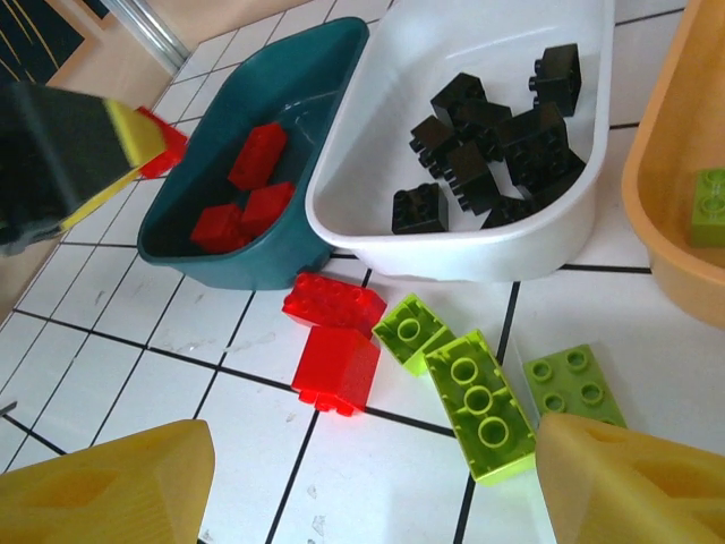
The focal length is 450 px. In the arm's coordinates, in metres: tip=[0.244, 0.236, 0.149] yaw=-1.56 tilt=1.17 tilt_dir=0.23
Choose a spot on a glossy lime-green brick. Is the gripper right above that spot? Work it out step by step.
Glossy lime-green brick: pixel (494, 433)
Going straight down, the gripper lands at: (523, 528)
Gap right in the image: about -0.002 m
Gap up in the image: about 0.035 m
Image right, in the arm's axes = (cos(yaw), sin(yaw)) = (cos(-1.56), sin(-1.56)) = (0.011, -1.000)
Image up, in the arm's axes = (-sin(yaw), cos(yaw)) = (1.000, 0.011)
Move = gap right * image right + gap up * image up = -0.002 * (0.011, -1.000) + 0.035 * (1.000, 0.011) = (0.035, 0.002) m
Target = tip + move = (0.244, 0.236) + (0.035, 0.002) = (0.279, 0.238) m
Distance to move = sqrt(0.035^2 + 0.002^2) = 0.035 m
Lined up (within 0.02 m)? 0.035 >= 0.02, so no
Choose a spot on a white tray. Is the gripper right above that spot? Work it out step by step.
White tray: pixel (426, 40)
Going straight down, the gripper lands at: (523, 528)
Gap right in the image: about 0.010 m (measured parallel to the ground, though from here the point appears left of the landing spot)
Gap up in the image: about 0.342 m
Image right, in the arm's axes = (cos(yaw), sin(yaw)) = (cos(-1.56), sin(-1.56)) = (0.011, -1.000)
Image up, in the arm's axes = (-sin(yaw), cos(yaw)) = (1.000, 0.011)
Move = gap right * image right + gap up * image up = 0.010 * (0.011, -1.000) + 0.342 * (1.000, 0.011) = (0.342, -0.006) m
Target = tip + move = (0.244, 0.236) + (0.342, -0.006) = (0.586, 0.230) m
Distance to move = sqrt(0.342^2 + (-0.006)^2) = 0.342 m
Lined up (within 0.02 m)? 0.342 >= 0.02, so no
